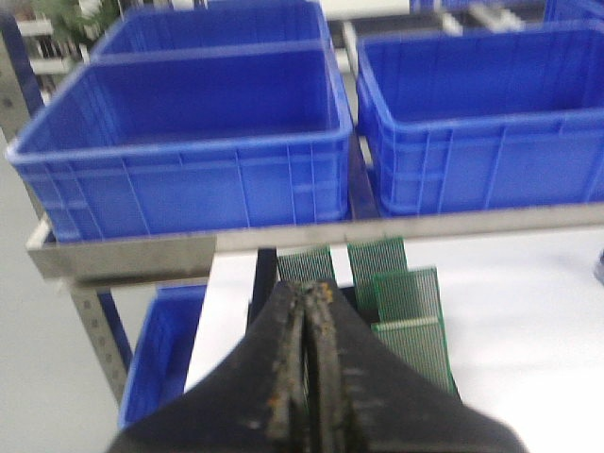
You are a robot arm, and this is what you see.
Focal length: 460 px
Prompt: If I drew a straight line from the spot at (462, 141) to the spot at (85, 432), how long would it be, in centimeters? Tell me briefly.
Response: Somewhere around 119.9 centimetres.

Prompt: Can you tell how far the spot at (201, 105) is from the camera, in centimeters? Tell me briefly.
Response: Around 84.4 centimetres.

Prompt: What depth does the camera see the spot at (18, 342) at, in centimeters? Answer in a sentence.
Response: Its depth is about 153.3 centimetres.

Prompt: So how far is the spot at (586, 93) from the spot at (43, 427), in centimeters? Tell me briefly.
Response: About 148.9 centimetres apart.

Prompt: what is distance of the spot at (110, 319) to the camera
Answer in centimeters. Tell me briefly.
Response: Around 89.9 centimetres.

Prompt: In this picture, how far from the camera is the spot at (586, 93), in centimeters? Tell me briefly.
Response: About 83.8 centimetres from the camera.

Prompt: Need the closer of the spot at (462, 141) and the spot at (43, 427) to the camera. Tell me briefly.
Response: Closer: the spot at (462, 141)

